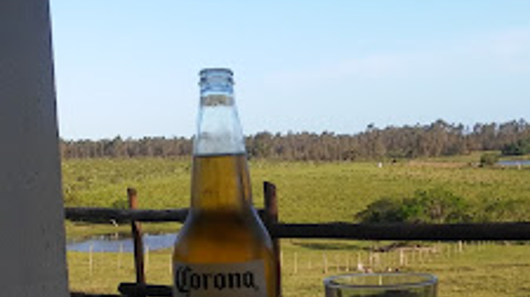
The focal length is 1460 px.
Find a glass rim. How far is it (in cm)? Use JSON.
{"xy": [380, 279], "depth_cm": 114.2}
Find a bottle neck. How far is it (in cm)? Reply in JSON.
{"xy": [220, 149], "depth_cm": 117.4}
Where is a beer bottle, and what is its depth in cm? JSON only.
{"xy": [224, 284], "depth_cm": 109.1}
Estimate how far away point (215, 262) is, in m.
1.096
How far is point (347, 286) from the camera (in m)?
1.121
